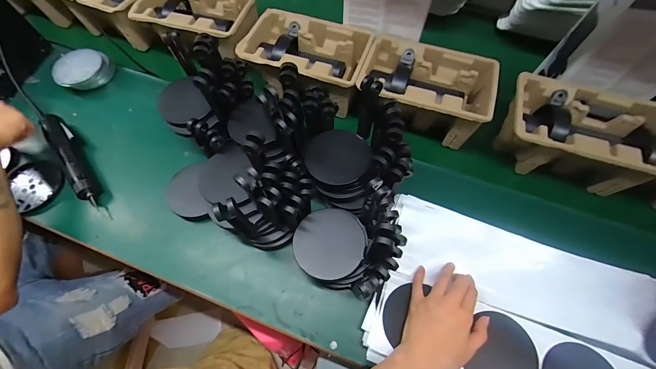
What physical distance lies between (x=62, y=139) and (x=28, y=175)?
0.09 meters

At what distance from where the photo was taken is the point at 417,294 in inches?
15.09

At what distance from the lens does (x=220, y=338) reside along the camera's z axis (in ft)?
3.35

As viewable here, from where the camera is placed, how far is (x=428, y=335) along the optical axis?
0.34 m

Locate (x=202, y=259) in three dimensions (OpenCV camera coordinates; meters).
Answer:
(-0.202, 0.121, 0.470)

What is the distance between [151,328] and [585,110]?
131.3 centimetres

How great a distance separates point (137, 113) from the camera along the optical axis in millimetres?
589

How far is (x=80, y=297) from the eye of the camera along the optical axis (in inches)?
24.68

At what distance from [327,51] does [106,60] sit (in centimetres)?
46.0

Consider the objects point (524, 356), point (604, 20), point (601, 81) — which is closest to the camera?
point (524, 356)

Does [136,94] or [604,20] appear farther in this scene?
[136,94]

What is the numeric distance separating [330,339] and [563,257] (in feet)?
1.19

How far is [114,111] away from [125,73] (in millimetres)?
102

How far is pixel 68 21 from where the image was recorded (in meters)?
0.69

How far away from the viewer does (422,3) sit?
0.49 metres

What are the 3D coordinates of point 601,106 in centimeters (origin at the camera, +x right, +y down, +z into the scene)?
(45.5, -12.9, 48.5)

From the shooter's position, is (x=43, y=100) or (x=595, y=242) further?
(x=43, y=100)

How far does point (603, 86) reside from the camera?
1.659ft

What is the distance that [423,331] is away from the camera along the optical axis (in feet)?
1.14

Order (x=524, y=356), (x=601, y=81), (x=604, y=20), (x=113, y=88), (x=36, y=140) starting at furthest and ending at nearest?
(x=113, y=88) → (x=36, y=140) → (x=601, y=81) → (x=604, y=20) → (x=524, y=356)

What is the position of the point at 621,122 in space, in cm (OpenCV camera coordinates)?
(47.5, -10.0, 47.3)

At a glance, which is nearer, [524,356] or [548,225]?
[524,356]

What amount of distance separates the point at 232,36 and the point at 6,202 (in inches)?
17.02
